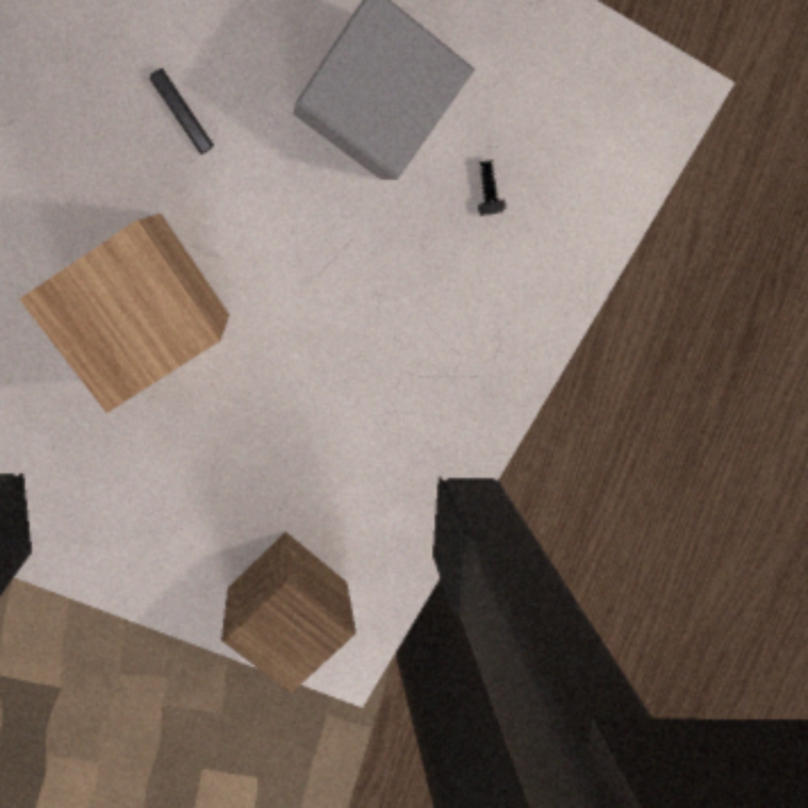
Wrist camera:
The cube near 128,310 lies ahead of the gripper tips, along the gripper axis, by 19.9cm.
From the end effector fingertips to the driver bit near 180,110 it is 27.2cm.
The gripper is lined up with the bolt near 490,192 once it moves 10.5cm to the right and 4.2cm up.
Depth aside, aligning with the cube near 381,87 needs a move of 4.3cm to the right and 8.6cm up.
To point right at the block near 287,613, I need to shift 0.2cm to the right and 16.9cm down.
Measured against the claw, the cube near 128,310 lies left.
